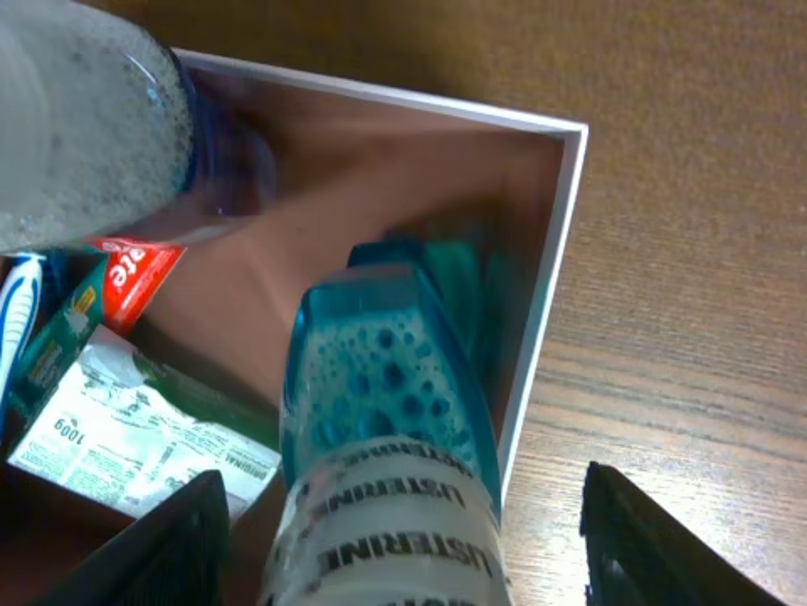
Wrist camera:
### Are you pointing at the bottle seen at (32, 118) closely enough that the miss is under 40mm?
no

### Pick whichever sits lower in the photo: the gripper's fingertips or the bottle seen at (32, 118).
the gripper's fingertips

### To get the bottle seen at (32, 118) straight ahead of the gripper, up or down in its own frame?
up

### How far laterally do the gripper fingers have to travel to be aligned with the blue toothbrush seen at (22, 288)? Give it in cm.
13.7cm left

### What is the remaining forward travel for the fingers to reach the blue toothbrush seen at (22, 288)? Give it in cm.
11.4cm

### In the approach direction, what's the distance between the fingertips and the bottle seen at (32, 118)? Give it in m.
0.019m

